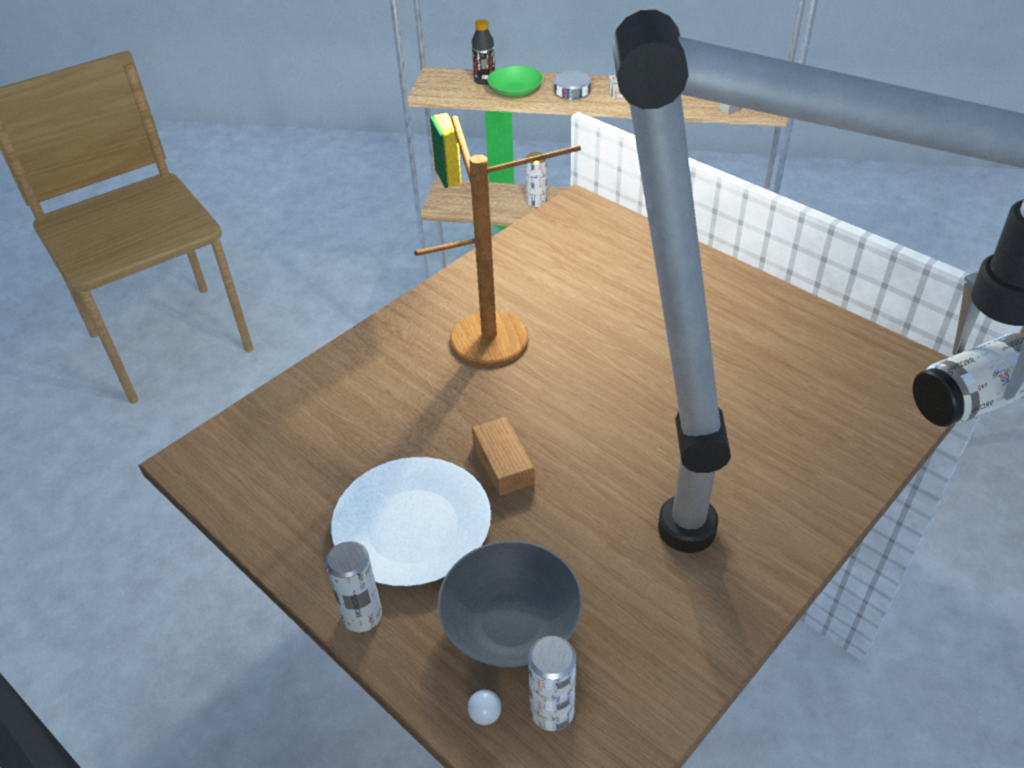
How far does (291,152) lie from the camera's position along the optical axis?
3834 millimetres

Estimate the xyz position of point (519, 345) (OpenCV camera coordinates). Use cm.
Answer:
(1.3, -6.5, 156.3)

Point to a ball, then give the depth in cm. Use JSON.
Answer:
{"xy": [484, 707], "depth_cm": 108.0}

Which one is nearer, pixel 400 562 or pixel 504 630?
pixel 504 630

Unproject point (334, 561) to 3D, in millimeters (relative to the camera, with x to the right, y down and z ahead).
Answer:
(-215, 215, 1117)

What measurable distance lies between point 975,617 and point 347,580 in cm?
173.2

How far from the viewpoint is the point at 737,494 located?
4.397ft

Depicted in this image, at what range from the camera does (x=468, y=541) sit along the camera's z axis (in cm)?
127.9

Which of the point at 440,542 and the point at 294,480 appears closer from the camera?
the point at 440,542

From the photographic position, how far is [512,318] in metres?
1.614

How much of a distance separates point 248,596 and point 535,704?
142.9cm

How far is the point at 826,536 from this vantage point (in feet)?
4.210

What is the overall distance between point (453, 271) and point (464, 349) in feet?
0.775

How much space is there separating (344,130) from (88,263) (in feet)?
5.424

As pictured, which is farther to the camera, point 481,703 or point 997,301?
point 481,703

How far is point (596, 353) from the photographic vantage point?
61.56 inches

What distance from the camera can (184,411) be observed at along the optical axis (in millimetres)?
2776

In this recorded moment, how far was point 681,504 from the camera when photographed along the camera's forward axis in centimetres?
123.0
